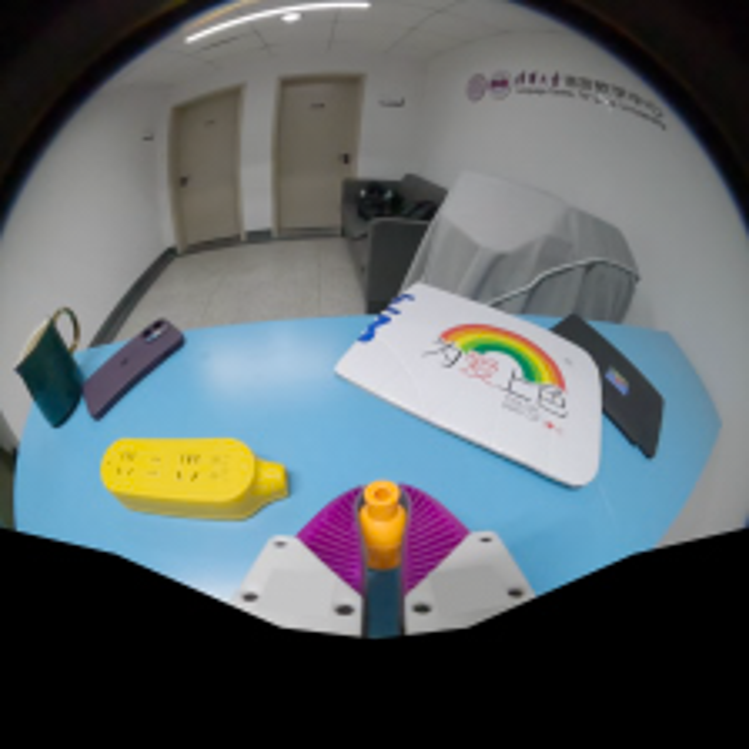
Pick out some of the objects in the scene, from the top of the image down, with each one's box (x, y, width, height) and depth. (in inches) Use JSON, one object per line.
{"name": "dark gray sofa", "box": [341, 174, 107, 140], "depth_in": 57.2}
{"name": "gray fabric cover", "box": [401, 174, 238, 147], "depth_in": 23.0}
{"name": "gray fabric cover", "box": [398, 174, 47, 30], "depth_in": 89.7}
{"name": "black bag", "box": [358, 184, 43, 37], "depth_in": 81.2}
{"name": "black bag", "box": [401, 201, 37, 20], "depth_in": 69.4}
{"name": "white box with rainbow", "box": [334, 284, 268, 201], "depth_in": 11.2}
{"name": "yellow power strip", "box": [100, 438, 188, 80], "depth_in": 6.3}

